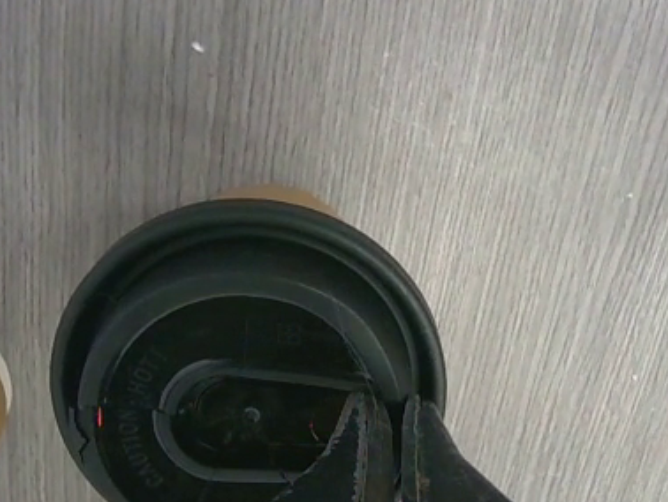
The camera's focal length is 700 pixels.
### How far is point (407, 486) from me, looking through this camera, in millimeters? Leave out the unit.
91

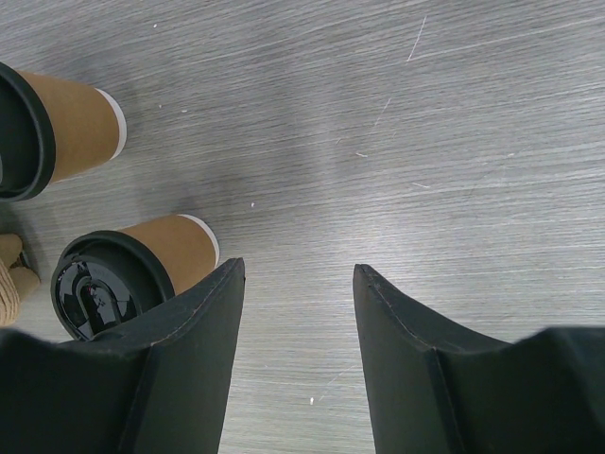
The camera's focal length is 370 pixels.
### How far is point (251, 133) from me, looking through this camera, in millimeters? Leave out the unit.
284

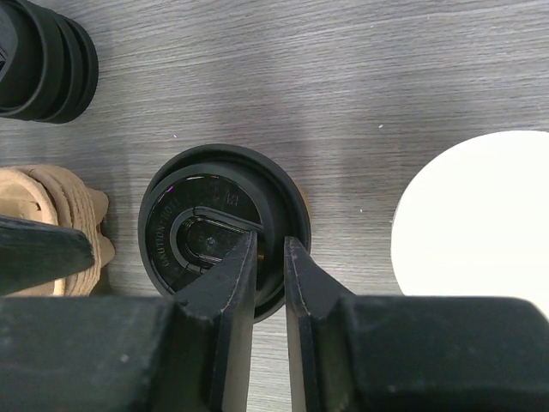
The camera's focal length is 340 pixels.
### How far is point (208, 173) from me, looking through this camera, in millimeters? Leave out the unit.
146

